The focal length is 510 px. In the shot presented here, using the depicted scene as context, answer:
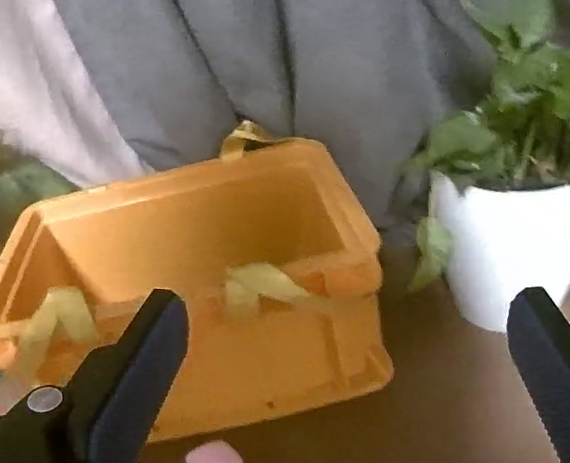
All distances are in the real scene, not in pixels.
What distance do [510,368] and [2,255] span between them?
0.426 metres

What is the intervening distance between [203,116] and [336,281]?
22.5 cm

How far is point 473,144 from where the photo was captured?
0.304 meters

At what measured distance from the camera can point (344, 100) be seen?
425 mm

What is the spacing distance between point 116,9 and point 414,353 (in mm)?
383

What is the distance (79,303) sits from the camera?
0.986ft

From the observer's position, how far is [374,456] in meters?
0.344

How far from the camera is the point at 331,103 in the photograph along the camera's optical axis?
431mm

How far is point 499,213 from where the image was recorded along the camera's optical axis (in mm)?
328

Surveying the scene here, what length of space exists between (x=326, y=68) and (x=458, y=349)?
10.33 inches

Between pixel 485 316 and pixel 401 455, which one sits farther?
pixel 485 316

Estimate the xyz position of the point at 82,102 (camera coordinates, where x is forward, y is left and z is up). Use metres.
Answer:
(0.500, 0.218, 0.129)

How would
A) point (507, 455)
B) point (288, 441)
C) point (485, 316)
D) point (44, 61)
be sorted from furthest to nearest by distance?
point (44, 61), point (485, 316), point (288, 441), point (507, 455)

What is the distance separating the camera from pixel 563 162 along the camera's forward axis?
0.341 meters

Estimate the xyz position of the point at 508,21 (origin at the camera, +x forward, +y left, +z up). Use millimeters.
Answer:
(331, -165, 154)

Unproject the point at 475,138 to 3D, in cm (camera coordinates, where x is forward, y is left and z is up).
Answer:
(30.4, -12.1, 5.7)

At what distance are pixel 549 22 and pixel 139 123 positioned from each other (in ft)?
1.360

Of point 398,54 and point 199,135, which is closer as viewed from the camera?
point 398,54

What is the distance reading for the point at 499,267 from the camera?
0.361 m

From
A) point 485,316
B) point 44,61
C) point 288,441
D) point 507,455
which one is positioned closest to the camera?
point 507,455

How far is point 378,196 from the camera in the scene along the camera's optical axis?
49.8cm

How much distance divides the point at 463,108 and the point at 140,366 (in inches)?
19.40

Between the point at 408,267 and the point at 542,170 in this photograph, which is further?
the point at 408,267
